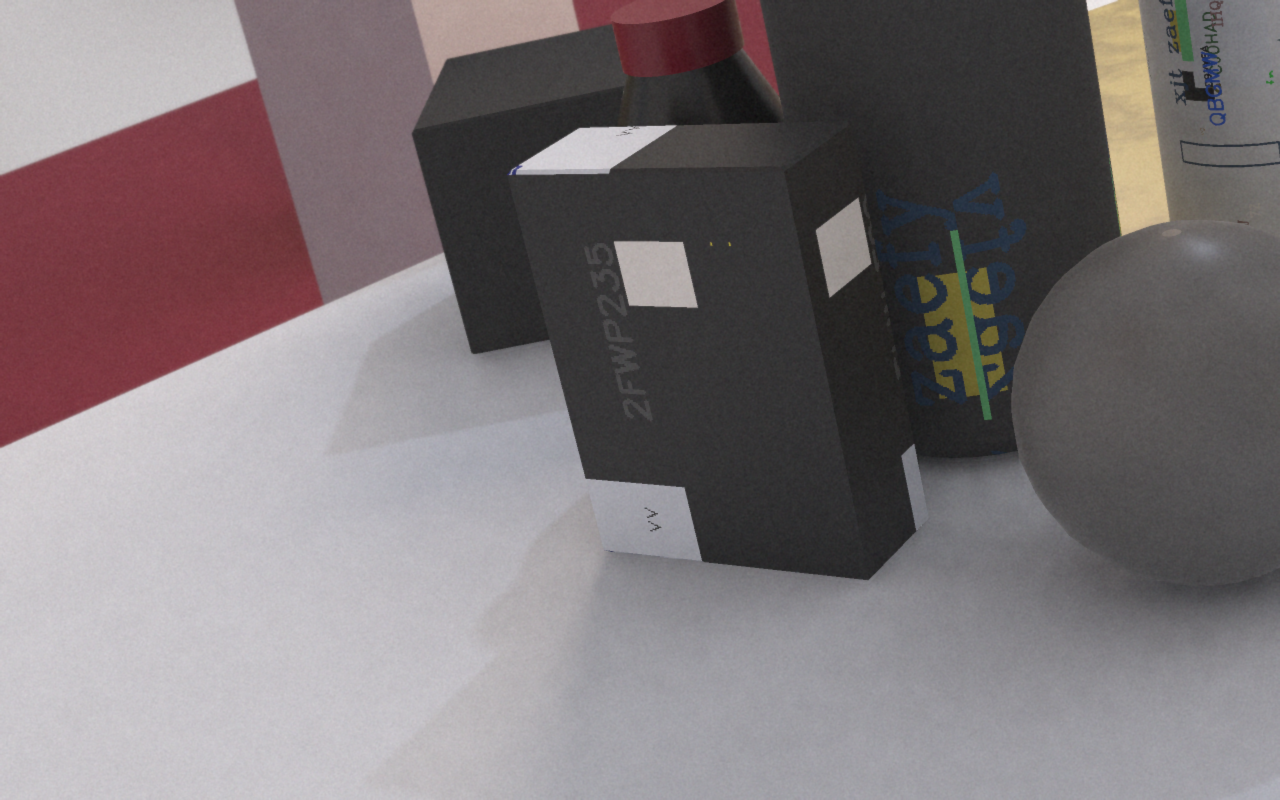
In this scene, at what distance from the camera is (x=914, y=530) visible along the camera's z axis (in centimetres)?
50.1

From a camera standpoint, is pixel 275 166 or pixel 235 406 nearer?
pixel 235 406

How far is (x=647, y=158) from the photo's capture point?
1.568 feet

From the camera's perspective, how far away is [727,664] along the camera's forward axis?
468 mm

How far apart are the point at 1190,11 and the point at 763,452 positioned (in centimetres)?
16.2

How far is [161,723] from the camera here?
50.0 centimetres

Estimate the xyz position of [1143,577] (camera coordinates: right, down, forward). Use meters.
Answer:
(0.102, 0.036, 0.463)

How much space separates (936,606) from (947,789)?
6.8 cm

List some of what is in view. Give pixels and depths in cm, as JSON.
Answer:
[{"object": "box", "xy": [724, 343], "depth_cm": 48.0}]

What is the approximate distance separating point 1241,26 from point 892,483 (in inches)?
5.85

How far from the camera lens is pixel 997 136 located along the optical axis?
0.493 meters

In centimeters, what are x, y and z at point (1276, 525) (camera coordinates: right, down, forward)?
(11.8, 2.3, 42.2)

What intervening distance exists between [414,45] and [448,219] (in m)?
1.158

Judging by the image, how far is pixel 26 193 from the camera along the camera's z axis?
15.982ft

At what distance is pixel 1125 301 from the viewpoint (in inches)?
16.70

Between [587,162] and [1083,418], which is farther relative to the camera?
[587,162]

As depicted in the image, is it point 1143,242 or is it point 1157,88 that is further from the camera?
point 1157,88

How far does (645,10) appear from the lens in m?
0.544
